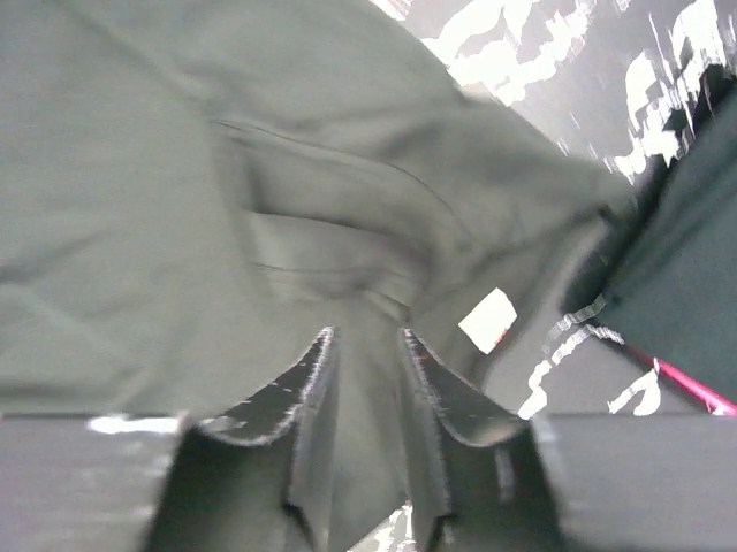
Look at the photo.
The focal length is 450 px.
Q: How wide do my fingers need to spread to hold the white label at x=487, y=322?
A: 32 mm.
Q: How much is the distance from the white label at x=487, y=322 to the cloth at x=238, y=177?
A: 166 mm.
